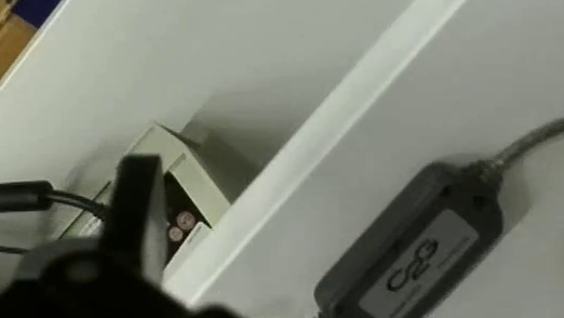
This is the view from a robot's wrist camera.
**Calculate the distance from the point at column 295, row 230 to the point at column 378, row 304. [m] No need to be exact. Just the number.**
0.03

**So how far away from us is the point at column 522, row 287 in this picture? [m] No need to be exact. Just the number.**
0.23

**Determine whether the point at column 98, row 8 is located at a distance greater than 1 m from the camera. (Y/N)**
N

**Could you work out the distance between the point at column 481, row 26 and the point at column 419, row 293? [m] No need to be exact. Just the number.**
0.07

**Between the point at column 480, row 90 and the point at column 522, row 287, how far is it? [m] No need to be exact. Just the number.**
0.07

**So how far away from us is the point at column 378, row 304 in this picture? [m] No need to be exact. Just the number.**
0.21

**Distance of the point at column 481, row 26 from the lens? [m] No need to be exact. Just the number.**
0.19

